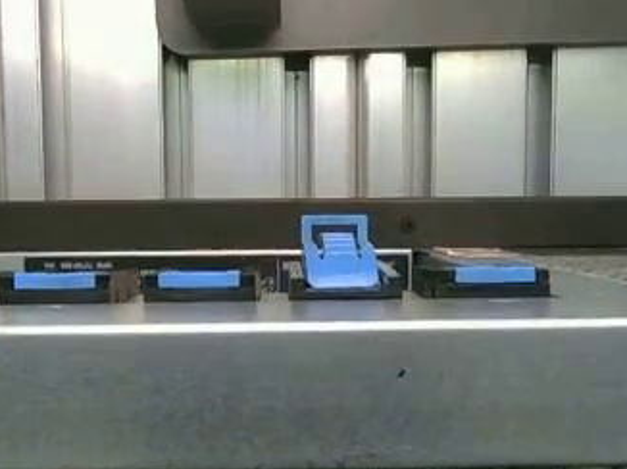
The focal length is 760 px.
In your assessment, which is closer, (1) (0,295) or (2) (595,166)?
(1) (0,295)

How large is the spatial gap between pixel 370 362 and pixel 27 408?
0.038 meters

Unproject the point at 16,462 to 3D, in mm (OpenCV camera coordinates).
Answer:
(-33, 26, 82)

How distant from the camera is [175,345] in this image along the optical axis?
83 millimetres

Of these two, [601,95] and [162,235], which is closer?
[162,235]

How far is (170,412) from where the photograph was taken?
8.3cm

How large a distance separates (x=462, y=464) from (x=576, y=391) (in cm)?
1.5

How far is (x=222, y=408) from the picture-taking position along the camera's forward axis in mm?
83

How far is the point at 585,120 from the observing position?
0.258 metres

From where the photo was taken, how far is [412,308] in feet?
0.316

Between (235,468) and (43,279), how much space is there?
41mm

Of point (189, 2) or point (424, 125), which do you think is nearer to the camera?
point (189, 2)

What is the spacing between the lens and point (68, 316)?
90mm

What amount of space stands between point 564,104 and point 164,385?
0.688 ft

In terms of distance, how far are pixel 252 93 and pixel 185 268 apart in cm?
6.3

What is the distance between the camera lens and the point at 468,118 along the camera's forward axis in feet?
0.838

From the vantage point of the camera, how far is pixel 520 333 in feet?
0.277

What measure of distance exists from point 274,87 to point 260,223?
0.155 ft

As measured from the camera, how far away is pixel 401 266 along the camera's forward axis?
0.770 ft

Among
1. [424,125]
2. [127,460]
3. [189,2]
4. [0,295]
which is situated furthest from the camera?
[424,125]

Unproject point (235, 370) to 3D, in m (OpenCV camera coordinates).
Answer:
(-0.009, 0.015, 0.083)

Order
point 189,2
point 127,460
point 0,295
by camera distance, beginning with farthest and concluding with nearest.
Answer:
point 189,2 > point 0,295 > point 127,460

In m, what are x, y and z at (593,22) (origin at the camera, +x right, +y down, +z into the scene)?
(0.091, -0.069, 0.253)
